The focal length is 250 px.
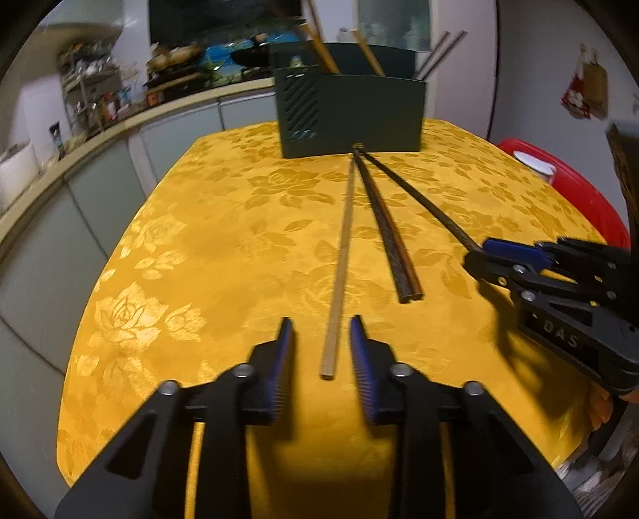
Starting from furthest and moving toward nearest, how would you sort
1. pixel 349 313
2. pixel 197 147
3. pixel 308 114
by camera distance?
1. pixel 197 147
2. pixel 308 114
3. pixel 349 313

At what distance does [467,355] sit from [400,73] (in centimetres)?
37.2

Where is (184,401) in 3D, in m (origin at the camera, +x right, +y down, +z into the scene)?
(-0.045, 0.046, 0.064)

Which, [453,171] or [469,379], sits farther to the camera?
[453,171]

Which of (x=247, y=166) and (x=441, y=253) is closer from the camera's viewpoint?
(x=441, y=253)

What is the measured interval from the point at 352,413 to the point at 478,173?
1.132ft

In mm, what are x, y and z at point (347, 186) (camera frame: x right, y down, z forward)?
(30, -82, 245)

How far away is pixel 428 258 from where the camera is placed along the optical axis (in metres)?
0.166

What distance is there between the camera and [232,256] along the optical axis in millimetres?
177

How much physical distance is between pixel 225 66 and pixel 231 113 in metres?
0.626

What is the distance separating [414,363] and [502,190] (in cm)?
27.7

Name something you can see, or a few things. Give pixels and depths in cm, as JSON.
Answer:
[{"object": "dark green holder", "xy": [350, 111], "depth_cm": 27.4}, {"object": "yellow tablecloth", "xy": [208, 248], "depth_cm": 18.6}, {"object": "light wooden chopstick", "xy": [341, 255], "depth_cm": 17.2}]

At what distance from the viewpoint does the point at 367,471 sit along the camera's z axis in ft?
0.253

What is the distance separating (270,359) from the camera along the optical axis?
0.292 ft

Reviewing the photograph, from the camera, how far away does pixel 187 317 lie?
0.139 meters

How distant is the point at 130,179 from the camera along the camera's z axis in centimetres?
78.4

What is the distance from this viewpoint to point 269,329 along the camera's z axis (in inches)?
5.23

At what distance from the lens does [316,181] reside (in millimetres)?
256
